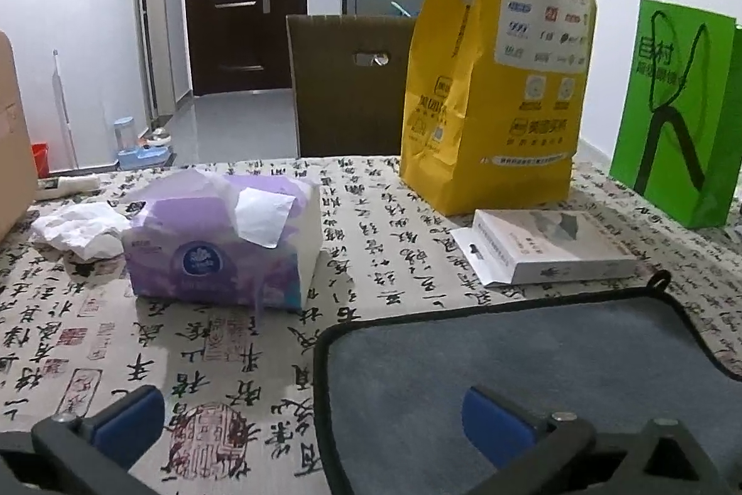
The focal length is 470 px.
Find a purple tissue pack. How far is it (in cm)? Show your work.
Position in the image: (210, 236)
Endpoints: (216, 303), (228, 176)
Span in the image = sqrt((228 - 216)^2 + (303 - 176)^2) = 128 px
True span ≈ 8.9 cm
Depth = focal length * true span / span in the image = 470 * 8.9 / 128 = 32.7 cm
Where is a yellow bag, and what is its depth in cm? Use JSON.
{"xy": [504, 29], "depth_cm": 33.7}
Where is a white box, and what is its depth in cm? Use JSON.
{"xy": [507, 248], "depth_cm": 35.0}
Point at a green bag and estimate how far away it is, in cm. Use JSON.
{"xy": [688, 105], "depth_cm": 39.6}
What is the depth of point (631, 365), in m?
0.247
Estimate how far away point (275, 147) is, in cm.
293.3
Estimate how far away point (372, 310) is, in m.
0.324
